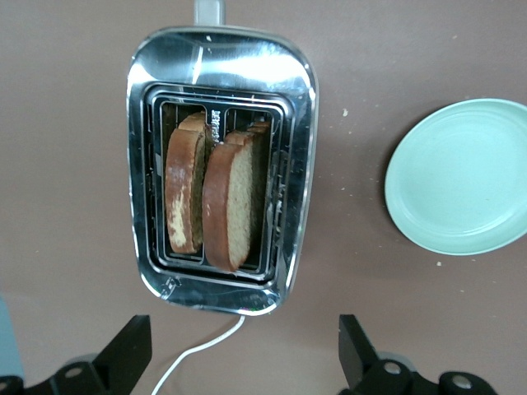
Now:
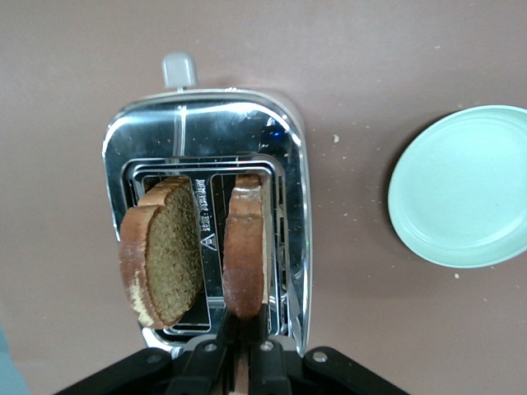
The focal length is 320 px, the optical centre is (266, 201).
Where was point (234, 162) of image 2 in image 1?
[249, 99]
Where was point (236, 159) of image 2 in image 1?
[252, 96]
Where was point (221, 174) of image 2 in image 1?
[236, 109]
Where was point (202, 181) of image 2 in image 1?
[218, 113]
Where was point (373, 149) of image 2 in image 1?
[378, 128]
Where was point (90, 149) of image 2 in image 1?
[108, 90]
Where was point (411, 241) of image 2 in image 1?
[401, 222]
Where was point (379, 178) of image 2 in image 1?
[380, 157]
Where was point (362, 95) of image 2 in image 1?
[376, 74]
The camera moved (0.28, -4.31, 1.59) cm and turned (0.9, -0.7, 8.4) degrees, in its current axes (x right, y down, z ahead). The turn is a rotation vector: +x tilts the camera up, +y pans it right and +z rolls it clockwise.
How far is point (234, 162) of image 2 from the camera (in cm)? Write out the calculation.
In image 1: (249, 99)
Lens distortion: small
Corrected for the turn = (249, 99) rotated by (-0.9, 0.7, -8.4) degrees = (239, 108)
Disparity in y = 108 - 162 = -54 px
Pixels from centre = 108 - 201 = -93 px
Depth = (focal length * move down - pixels from centre * move ahead) / disparity = (320 * (-4.31) - (-93) * 1.59) / (-54) = (-1379.2 - (-147.87)) / (-54) = -1231.33 / (-54) = 22.8 cm
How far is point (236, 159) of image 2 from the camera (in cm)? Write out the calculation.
In image 1: (252, 96)
Lens distortion: small
Corrected for the turn = (252, 96) rotated by (-0.9, 0.7, -8.4) degrees = (241, 104)
Disparity in y = 104 - 159 = -55 px
Pixels from centre = 104 - 201 = -97 px
Depth = (focal length * move down - pixels from centre * move ahead) / disparity = (320 * (-4.31) - (-97) * 1.59) / (-55) = (-1379.2 - (-154.23)) / (-55) = -1224.97 / (-55) = 22.3 cm
